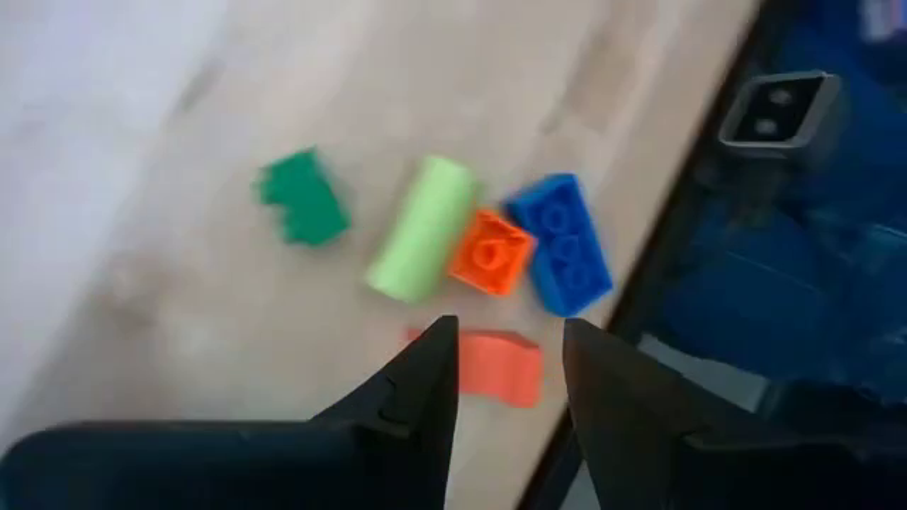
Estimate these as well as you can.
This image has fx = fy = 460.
Q: Next: overall length of the lime cylinder.
A. 5.9 cm B. 3.4 cm
A: A
Q: Estimate the lime cylinder's real width, not how big it looks in the image.
A. 4.4 cm B. 2.6 cm
A: B
Q: distance camera the orange square brick at column 492, row 254
A. 2.8 cm B. 10.6 cm C. 20.5 cm D. 5.5 cm
A: C
Q: Range to the lime cylinder?
A. 18.6 cm B. 35.0 cm
A: A
